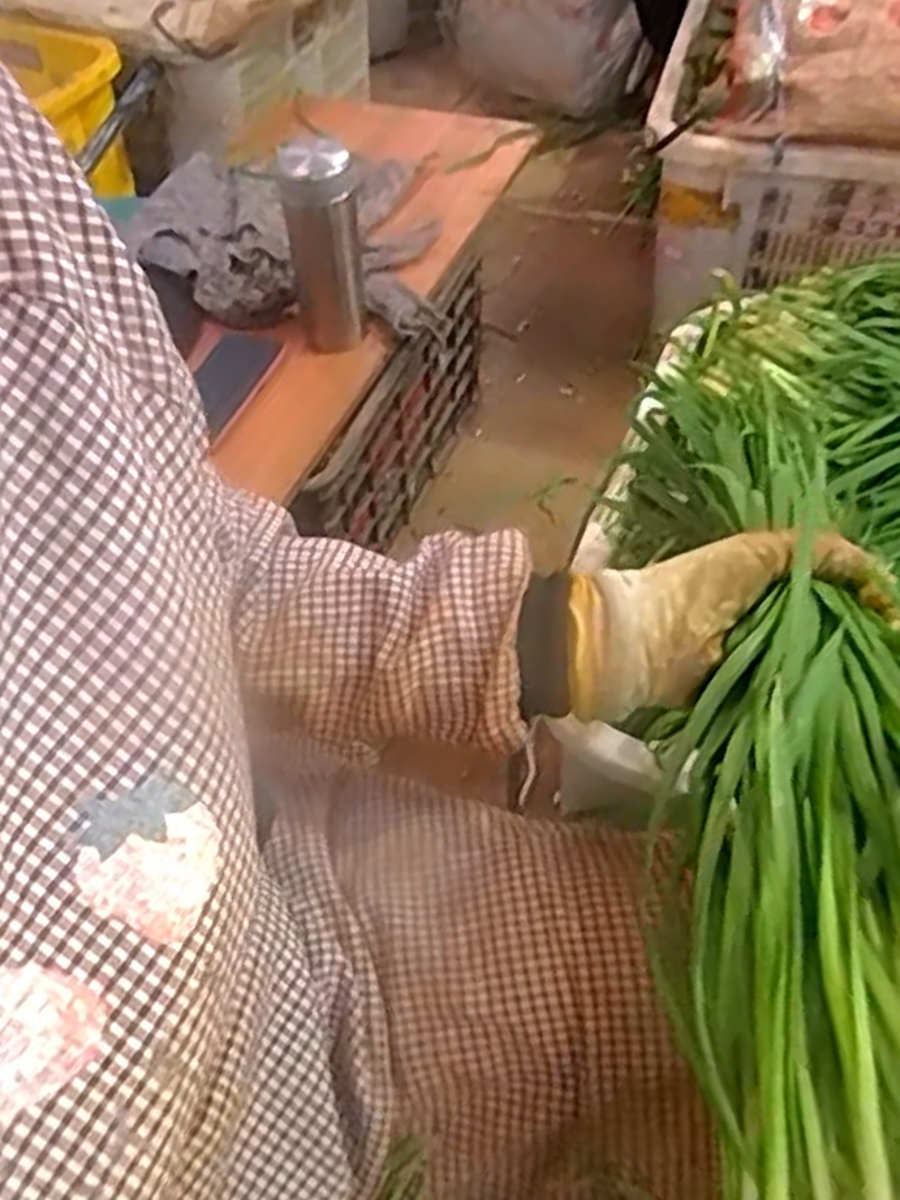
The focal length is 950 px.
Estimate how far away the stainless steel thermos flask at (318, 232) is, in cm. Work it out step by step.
Edges: (308, 136), (345, 351)
Physical span ≈ 21.2 cm
Apparent span = √((345 − 308)² + (351 − 136)²) = 218 px
Distance from the camera = focal length × physical span ÷ apparent span = 950 × 21.2 ÷ 218 = 92.4 cm
